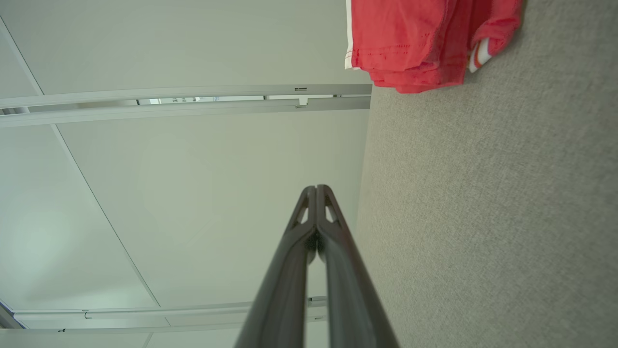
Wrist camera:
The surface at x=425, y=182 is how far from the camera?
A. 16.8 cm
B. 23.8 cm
B.

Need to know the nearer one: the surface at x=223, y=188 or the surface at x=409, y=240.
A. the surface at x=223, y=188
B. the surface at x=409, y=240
B.

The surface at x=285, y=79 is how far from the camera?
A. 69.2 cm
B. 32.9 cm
A.

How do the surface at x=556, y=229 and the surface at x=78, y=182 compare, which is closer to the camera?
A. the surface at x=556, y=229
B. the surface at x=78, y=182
A.

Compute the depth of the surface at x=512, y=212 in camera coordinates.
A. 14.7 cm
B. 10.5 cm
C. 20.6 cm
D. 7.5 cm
A.

